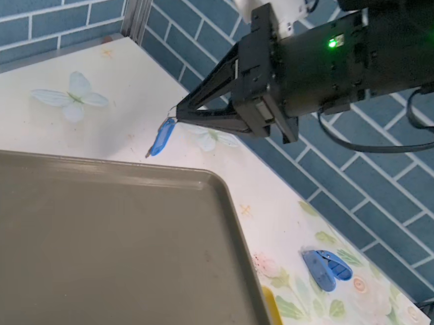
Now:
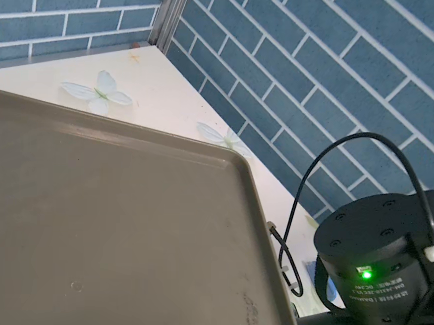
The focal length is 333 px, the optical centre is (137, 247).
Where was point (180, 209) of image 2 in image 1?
[153, 250]
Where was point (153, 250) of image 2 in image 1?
[124, 305]
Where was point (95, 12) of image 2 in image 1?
[60, 10]
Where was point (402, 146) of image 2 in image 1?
[394, 120]
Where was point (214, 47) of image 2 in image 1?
[190, 32]
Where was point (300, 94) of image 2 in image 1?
hidden
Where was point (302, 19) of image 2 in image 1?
out of view
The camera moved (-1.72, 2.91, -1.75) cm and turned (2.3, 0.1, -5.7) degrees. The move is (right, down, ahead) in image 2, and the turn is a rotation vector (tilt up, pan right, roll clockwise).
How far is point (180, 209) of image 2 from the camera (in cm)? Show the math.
Same point in image 1: (153, 250)
Lens distortion: small
Corrected for the turn = (153, 250) rotated by (-2.3, -0.1, 5.7) degrees = (151, 265)
Disparity in y = 265 - 209 = 56 px
Pixels from centre = 265 - 247 = 18 px
Depth = (focal length × move down - pixels from centre × move ahead) / disparity = (333 × 2.91 - 18 × (-1.75)) / 56 = (969.03 - (-31.5)) / 56 = 1000.53 / 56 = 17.9 cm
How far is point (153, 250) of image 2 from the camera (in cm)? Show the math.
Same point in image 1: (124, 305)
Lens distortion: small
Corrected for the turn = (124, 305) rotated by (-2.3, -0.1, 5.7) degrees = (117, 317)
Disparity in y = 317 - 250 = 67 px
Pixels from centre = 317 - 247 = 70 px
Depth = (focal length × move down - pixels from centre × move ahead) / disparity = (333 × 2.91 - 70 × (-1.75)) / 67 = (969.03 - (-122.5)) / 67 = 1091.53 / 67 = 16.3 cm
